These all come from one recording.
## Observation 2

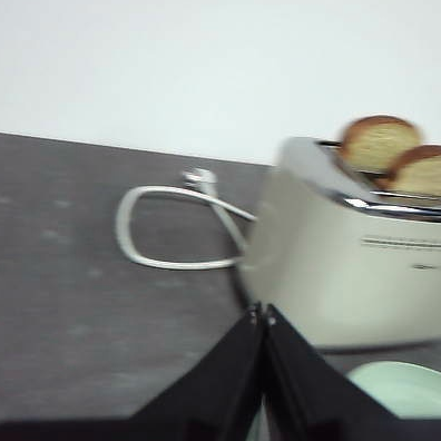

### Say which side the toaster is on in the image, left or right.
Right.

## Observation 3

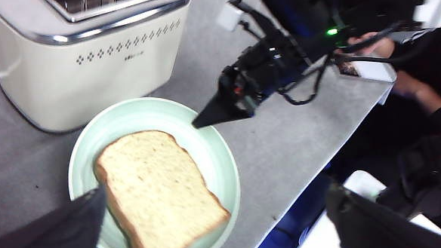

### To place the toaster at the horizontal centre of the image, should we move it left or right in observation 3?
Right.

